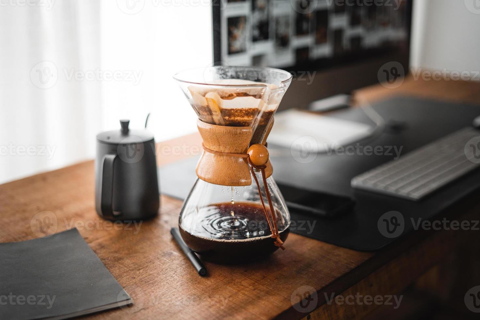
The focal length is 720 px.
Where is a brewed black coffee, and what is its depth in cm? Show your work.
Position in the image: (232, 232)
Edge pixels: (180, 232), (288, 232)
Apparent size = 288 - 180 = 108 px
True size ≈ 12.1 cm
Distance = focal length * true size / apparent size = 720 * 12.1 / 108 = 80.7 cm
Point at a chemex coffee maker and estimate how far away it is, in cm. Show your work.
Position in the image: (234, 164)
Edge pixels: (234, 67), (234, 260)
Apparent size = 260 - 67 = 193 px
True size ≈ 21.5 cm
Distance = focal length * true size / apparent size = 720 * 21.5 / 193 = 80.2 cm
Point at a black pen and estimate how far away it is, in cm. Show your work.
Position in the image: (188, 252)
Edge pixels: (171, 228), (205, 275)
Apparent size = sqrt((205 - 171)^2 + (275 - 228)^2) = 58 px
True size ≈ 6.6 cm
Distance = focal length * true size / apparent size = 720 * 6.6 / 58 = 81.9 cm
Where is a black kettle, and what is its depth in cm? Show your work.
Position in the image: (125, 174)
Edge pixels: (123, 120), (127, 219)
Apparent size = sqrt((127 - 123)^2 + (219 - 120)^2) = 99 px
True size ≈ 12.6 cm
Distance = focal length * true size / apparent size = 720 * 12.6 / 99 = 91.6 cm
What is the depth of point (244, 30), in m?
1.081
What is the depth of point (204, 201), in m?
0.825
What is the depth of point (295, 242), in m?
0.867
